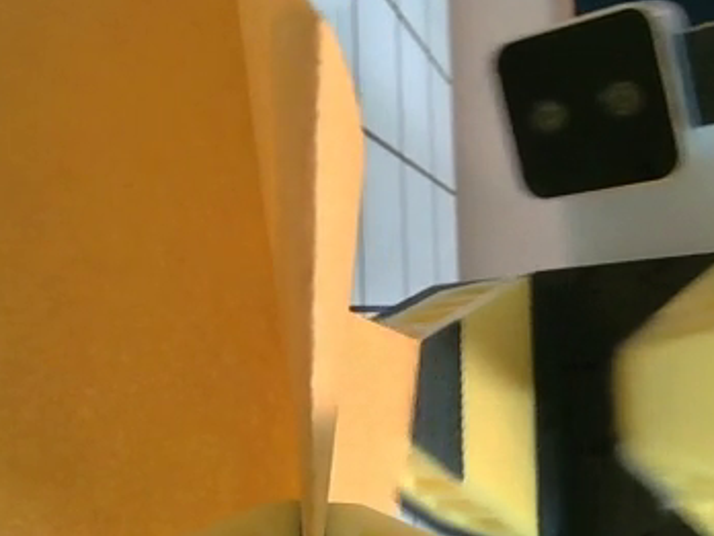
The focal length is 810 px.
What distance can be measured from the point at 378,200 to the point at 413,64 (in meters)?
0.15

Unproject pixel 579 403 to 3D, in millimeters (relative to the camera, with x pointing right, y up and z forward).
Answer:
(53, -32, 199)

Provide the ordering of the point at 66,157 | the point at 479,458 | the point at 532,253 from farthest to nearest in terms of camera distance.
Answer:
the point at 532,253 > the point at 66,157 > the point at 479,458

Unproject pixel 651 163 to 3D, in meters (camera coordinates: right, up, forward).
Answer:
(0.068, 0.024, 0.192)

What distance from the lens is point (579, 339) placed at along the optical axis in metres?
0.20

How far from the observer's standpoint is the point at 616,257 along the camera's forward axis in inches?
7.84

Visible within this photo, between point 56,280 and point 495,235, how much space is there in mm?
593

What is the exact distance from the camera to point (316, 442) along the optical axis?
80mm

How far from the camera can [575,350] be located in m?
0.20

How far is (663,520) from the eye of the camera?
0.594ft

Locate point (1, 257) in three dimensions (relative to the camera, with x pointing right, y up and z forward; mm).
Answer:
(-75, 2, 165)

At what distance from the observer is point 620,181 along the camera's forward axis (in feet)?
0.64

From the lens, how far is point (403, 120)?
0.55m

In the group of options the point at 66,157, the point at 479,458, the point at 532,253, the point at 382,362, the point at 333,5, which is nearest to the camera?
the point at 382,362

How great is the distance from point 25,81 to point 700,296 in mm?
143

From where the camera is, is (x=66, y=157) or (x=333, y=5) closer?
(x=66, y=157)

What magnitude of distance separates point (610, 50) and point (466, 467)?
4.06 inches

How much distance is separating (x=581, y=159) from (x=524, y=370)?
54 millimetres

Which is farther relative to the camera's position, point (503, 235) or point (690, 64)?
point (503, 235)

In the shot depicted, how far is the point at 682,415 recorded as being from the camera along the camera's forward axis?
0.12 m

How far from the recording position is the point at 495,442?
0.16 metres

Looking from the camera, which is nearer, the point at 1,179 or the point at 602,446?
the point at 1,179

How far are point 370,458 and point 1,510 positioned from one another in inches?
3.42
